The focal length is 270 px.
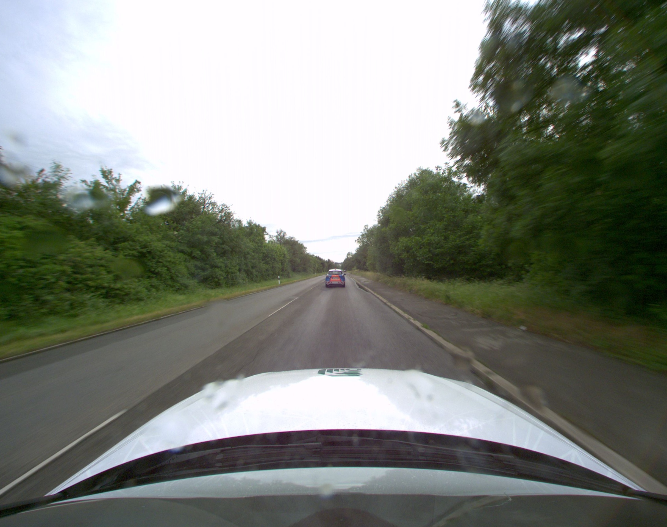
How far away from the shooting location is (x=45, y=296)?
9387 millimetres

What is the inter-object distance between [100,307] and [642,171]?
15365mm

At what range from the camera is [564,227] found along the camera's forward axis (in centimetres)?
442

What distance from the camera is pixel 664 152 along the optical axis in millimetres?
3081

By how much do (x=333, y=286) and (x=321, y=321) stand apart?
1474cm

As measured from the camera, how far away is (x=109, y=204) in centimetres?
1485

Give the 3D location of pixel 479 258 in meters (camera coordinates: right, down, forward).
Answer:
(8.23, -0.26, 14.98)

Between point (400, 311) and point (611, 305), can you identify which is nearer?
point (611, 305)

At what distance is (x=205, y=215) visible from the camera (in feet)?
85.1

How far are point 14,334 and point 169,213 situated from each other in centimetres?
2402

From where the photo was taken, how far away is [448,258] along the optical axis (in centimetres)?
1613

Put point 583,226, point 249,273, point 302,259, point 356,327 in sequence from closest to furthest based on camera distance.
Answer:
point 583,226 < point 356,327 < point 249,273 < point 302,259

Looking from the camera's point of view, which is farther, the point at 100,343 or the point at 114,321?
the point at 114,321

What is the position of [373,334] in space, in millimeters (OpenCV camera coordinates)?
(913, 1608, 6070)

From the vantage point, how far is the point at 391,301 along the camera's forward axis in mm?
11497

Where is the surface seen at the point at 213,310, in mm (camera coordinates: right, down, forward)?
(-5056, 1939, 11203)

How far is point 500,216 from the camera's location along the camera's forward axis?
238 inches

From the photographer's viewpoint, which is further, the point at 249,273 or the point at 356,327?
the point at 249,273

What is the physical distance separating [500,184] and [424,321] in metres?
3.70

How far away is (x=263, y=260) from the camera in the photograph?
41.8m

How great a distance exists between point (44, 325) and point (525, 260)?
14530 mm

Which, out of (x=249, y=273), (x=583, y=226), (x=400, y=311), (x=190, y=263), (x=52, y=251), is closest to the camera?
(x=583, y=226)

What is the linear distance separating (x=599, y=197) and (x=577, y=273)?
2.29 meters
